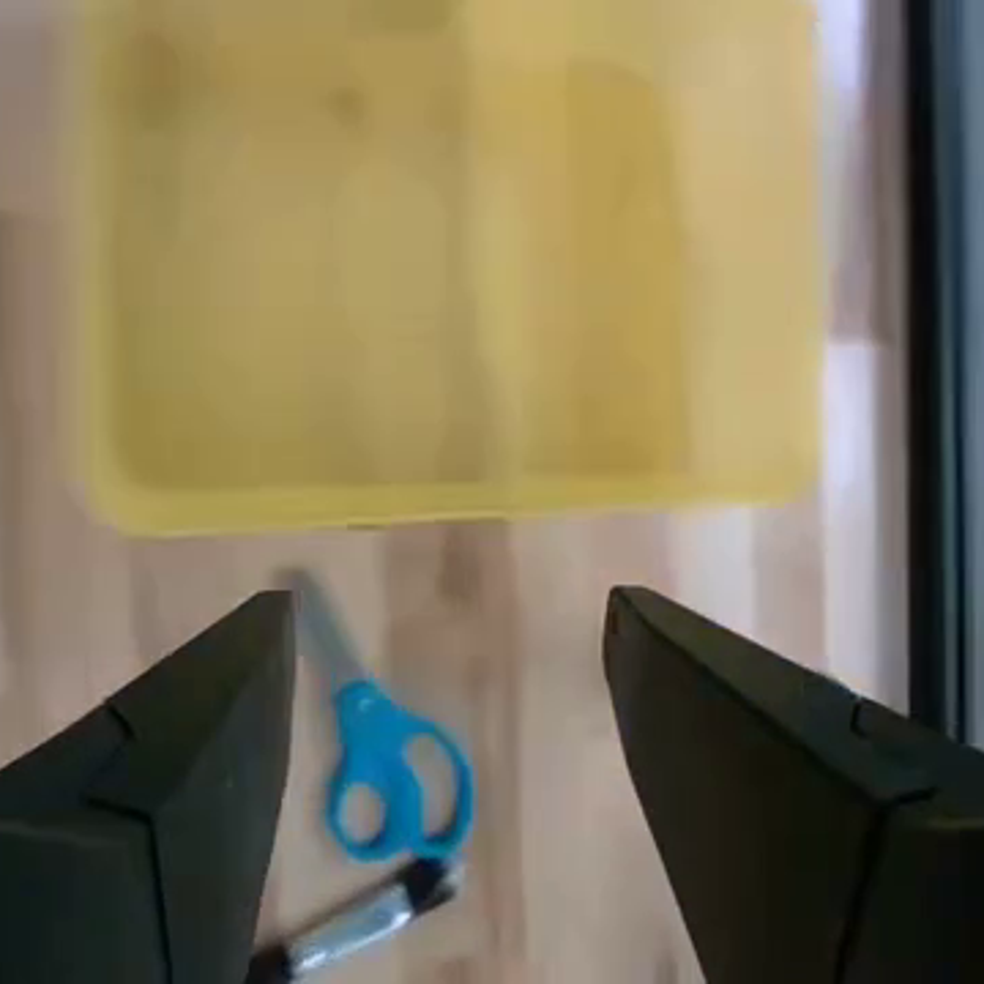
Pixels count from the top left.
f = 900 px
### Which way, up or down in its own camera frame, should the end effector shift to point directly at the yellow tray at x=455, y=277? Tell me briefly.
Up from the camera's view.

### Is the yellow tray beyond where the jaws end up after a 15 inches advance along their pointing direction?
nope

